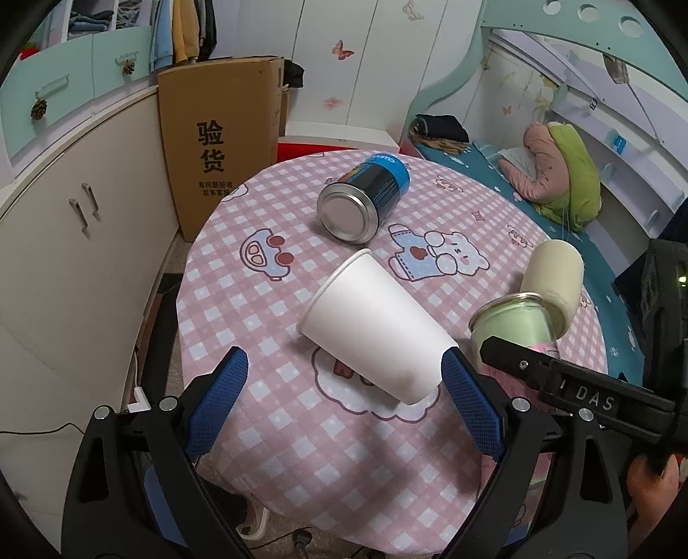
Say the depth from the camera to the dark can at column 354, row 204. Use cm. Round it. Around 22 centimetres.
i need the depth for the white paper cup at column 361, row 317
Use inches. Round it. About 6 inches from the camera.
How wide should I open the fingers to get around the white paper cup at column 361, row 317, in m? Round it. I'd say 0.06 metres.
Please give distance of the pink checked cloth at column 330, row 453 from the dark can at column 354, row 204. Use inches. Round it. It comes to 8 inches.
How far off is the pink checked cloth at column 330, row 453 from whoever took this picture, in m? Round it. Close to 0.14 metres.
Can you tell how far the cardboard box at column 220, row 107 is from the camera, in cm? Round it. Depth: 70 centimetres.
